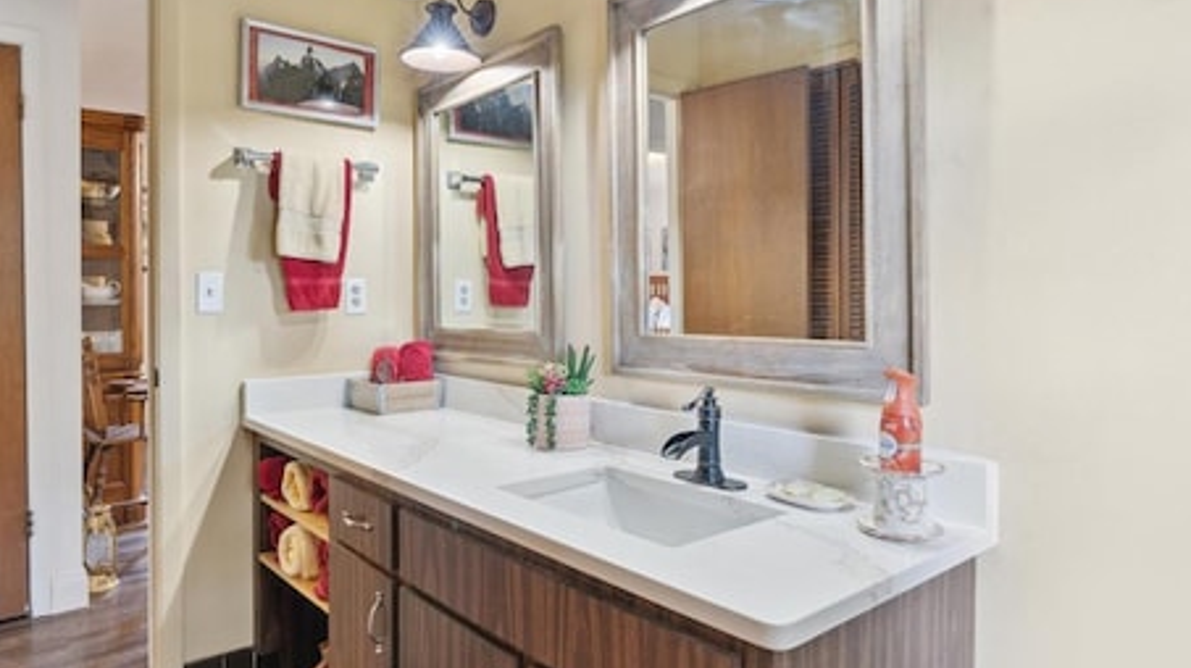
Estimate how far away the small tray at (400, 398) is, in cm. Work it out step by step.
Edges: (344, 396), (443, 397)
True size ≈ 29.8 cm
Apparent size = √((443 - 344)² + (397 - 396)²) = 99 px
Focal length ≈ 780 px
Depth = focal length × true size / apparent size = 780 × 29.8 / 99 = 234.8 cm
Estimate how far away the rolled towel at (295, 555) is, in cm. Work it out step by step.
Edges: (297, 523), (297, 579)
True size ≈ 15.1 cm
Apparent size = 579 - 523 = 56 px
Depth = focal length × true size / apparent size = 780 × 15.1 / 56 = 210.3 cm
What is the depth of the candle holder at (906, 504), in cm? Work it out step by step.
Edges: (922, 458), (922, 542)
True size ≈ 12.7 cm
Apparent size = 542 - 458 = 84 px
Depth = focal length × true size / apparent size = 780 × 12.7 / 84 = 117.9 cm
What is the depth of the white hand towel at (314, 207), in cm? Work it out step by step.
Edges: (313, 155), (305, 260)
True size ≈ 31.8 cm
Apparent size = √((313 - 305)² + (260 - 155)²) = 105 px
Depth = focal length × true size / apparent size = 780 × 31.8 / 105 = 236.2 cm
